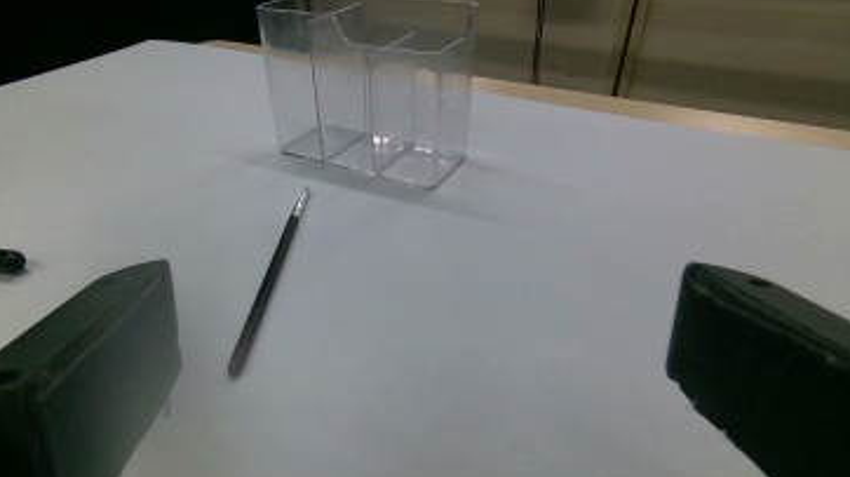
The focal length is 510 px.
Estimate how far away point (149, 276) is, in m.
0.08
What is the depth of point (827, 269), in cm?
24.4
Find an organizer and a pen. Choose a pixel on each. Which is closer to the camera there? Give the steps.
Organizer: pixel (367, 52), depth ≈ 28.9 cm
Pen: pixel (238, 355), depth ≈ 21.3 cm
Compare the depths: 21.3 < 28.9
Closer to the camera: pen
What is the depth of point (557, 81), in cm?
146.3
